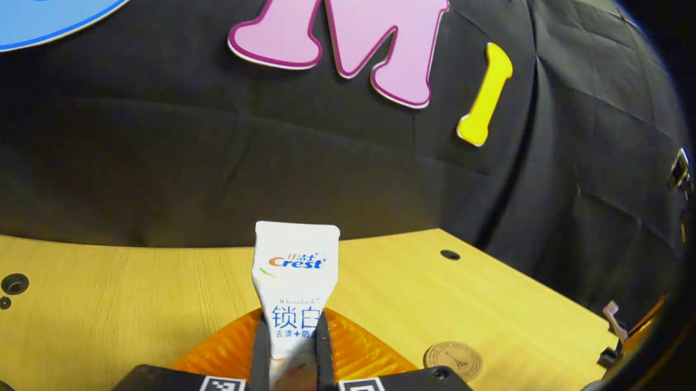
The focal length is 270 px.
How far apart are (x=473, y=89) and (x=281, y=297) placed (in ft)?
1.956

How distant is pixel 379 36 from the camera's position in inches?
12.60

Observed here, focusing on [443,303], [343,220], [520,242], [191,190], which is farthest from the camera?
[520,242]

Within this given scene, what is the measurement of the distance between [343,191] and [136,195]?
0.318 m

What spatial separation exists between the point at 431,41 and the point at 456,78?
11.5 centimetres

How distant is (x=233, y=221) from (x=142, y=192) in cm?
14.4

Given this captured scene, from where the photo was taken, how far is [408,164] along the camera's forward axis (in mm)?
497

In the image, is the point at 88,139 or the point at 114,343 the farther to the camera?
the point at 88,139

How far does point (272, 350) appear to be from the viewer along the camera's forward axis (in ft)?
0.337

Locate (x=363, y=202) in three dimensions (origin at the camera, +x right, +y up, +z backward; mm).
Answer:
(29, -14, -488)

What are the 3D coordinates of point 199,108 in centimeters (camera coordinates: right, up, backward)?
(-16.3, 11.4, -25.1)

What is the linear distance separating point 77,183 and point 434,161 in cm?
61.9

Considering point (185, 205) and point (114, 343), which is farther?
point (185, 205)

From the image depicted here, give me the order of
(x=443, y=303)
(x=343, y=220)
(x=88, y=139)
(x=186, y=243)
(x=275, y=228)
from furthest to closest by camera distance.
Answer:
(x=343, y=220) > (x=443, y=303) > (x=186, y=243) > (x=88, y=139) > (x=275, y=228)

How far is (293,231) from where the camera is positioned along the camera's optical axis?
13.9 centimetres

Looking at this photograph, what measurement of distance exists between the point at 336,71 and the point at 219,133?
0.585 feet

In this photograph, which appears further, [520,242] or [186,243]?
[520,242]

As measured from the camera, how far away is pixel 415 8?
326mm

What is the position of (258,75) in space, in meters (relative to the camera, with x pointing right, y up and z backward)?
(-0.097, 0.160, -0.269)

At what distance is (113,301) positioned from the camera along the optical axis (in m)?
0.194

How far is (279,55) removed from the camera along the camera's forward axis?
0.265m

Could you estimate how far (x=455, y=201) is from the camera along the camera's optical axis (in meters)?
0.688

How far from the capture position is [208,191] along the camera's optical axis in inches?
12.40
